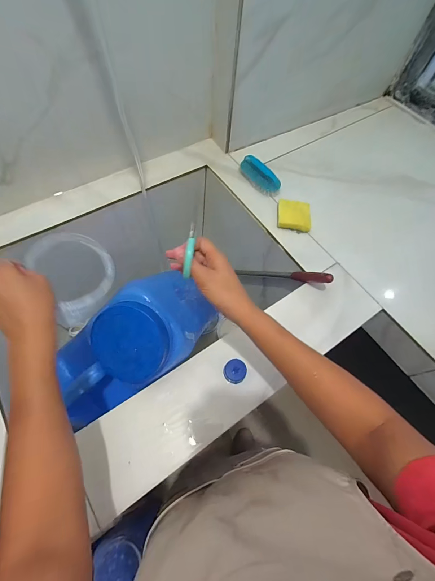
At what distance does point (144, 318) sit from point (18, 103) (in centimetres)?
45.1

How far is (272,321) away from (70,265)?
0.32m

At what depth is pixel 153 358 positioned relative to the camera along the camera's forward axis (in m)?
0.42

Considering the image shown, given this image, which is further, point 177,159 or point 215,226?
point 215,226

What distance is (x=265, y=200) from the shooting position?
26.29 inches

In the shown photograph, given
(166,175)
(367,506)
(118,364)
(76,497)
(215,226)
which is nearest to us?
(367,506)

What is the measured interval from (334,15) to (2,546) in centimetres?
100.9

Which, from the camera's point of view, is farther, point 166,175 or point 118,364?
point 166,175

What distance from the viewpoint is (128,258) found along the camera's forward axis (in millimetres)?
711

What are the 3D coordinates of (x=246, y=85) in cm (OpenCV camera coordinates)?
(6.6, -46.3, 62.6)

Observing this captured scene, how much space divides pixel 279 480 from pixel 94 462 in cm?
26.4

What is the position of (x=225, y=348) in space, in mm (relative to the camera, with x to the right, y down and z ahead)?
(14, 103, 495)

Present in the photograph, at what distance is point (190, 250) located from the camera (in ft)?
1.14

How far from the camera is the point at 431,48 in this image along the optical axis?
76.5 centimetres

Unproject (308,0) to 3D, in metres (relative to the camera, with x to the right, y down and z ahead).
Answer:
(0.184, -0.584, 0.559)

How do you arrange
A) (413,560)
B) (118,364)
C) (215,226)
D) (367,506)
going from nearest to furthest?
(413,560) < (367,506) < (118,364) < (215,226)

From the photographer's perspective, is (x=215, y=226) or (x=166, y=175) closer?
(x=166, y=175)

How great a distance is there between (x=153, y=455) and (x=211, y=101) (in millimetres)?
765

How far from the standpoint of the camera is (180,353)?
458 mm

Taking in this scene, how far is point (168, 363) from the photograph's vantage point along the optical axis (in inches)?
17.52

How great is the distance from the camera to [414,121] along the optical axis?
2.818 feet

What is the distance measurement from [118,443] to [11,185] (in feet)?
1.80

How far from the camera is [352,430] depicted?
0.31 meters
